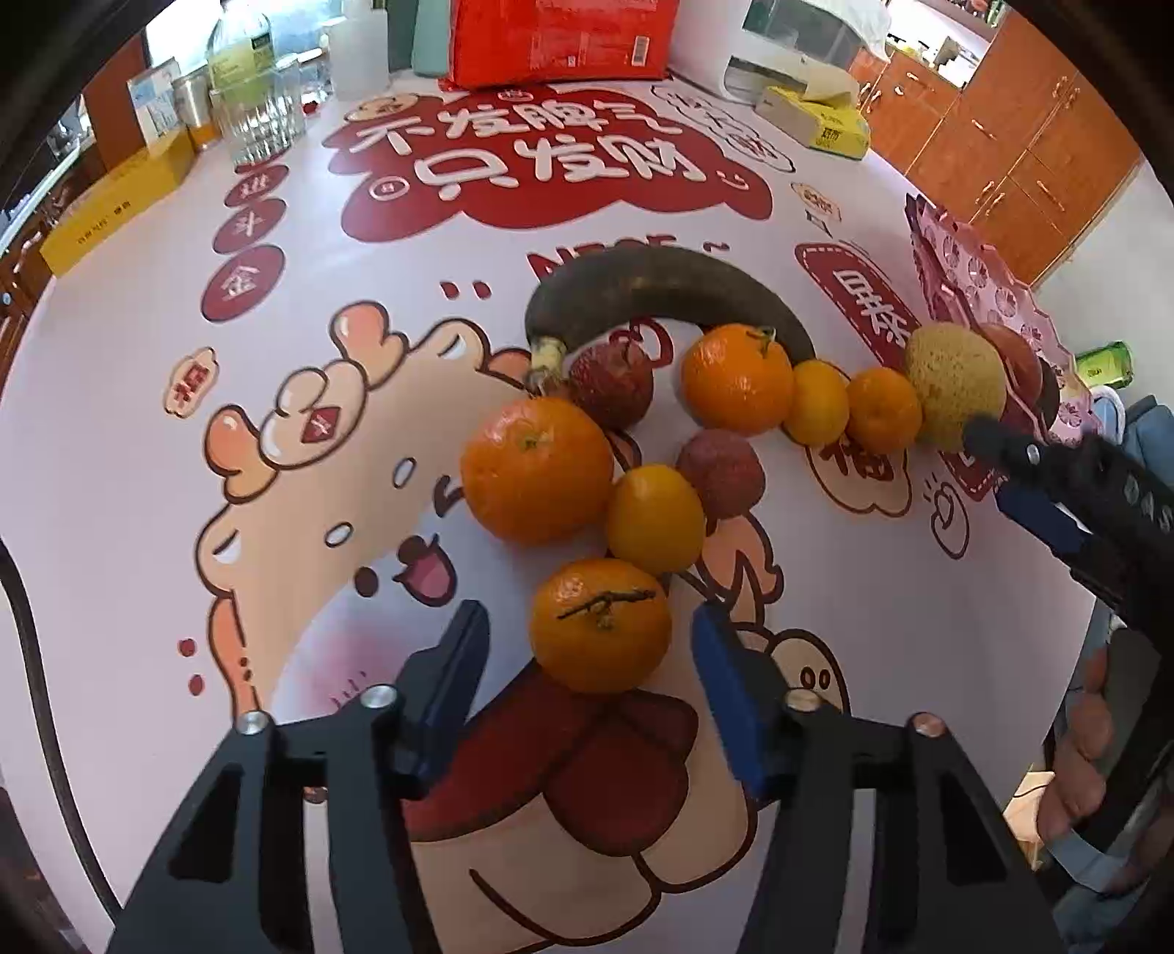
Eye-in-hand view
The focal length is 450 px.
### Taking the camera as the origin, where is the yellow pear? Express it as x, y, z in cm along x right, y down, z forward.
17.0, -5.1, 15.1

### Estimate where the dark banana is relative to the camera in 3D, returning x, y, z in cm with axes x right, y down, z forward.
3.2, -8.8, 17.3

